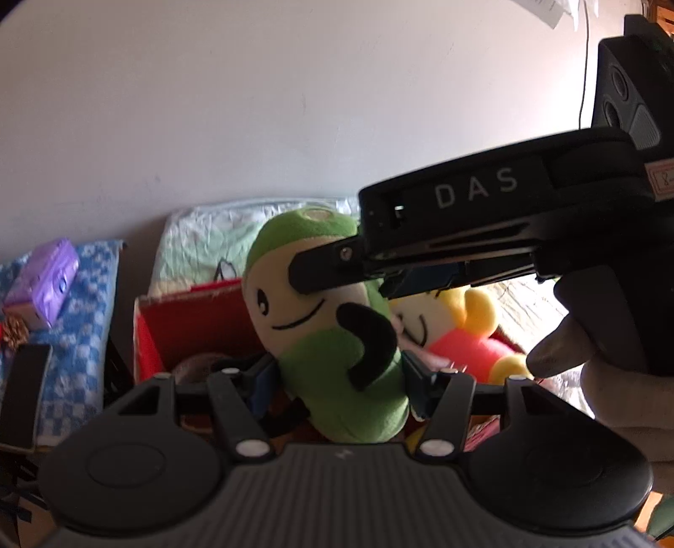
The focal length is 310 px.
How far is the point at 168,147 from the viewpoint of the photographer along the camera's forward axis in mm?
502

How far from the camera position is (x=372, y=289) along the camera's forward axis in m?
0.141

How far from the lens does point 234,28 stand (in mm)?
405

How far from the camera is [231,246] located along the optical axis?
1.691 ft

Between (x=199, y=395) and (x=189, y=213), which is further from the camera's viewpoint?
(x=189, y=213)

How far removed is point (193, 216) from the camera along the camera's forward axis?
0.565 m

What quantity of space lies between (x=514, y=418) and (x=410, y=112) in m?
0.717

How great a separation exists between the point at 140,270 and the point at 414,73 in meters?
0.772

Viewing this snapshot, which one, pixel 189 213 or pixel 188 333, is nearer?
pixel 188 333

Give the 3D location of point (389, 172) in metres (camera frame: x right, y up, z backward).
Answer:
(0.101, 0.259, -0.723)

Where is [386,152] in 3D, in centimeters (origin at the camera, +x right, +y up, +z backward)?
(9.0, 29.6, -68.7)

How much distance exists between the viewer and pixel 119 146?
452 millimetres

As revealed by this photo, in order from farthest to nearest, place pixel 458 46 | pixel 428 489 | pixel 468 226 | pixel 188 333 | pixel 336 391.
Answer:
pixel 458 46 → pixel 188 333 → pixel 336 391 → pixel 468 226 → pixel 428 489

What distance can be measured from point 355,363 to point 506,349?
17.0 cm

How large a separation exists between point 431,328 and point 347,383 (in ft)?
0.481

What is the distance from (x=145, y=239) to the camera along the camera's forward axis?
0.590 m

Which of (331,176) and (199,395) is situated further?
(331,176)

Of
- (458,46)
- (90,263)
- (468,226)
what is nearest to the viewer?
(468,226)

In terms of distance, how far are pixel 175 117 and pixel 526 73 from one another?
889mm

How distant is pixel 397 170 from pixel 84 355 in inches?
28.91

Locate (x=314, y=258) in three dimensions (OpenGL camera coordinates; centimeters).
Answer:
(-1.4, 0.9, -13.2)

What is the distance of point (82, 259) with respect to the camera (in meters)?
0.430

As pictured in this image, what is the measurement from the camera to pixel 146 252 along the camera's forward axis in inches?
23.96
